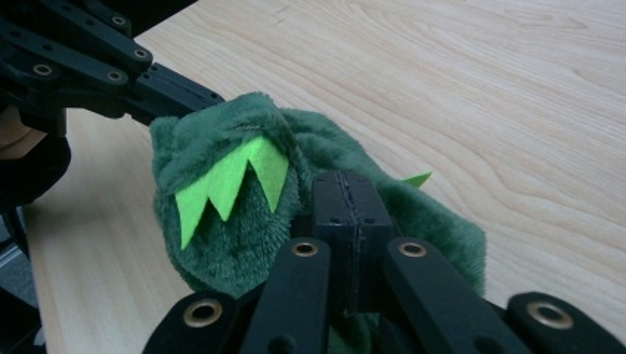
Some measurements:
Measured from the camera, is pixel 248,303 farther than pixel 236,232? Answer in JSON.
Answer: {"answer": false}
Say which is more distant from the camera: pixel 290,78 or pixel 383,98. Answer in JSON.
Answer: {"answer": "pixel 290,78"}
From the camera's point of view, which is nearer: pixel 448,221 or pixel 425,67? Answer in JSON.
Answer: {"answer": "pixel 448,221"}
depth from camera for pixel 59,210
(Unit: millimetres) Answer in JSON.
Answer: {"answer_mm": 257}
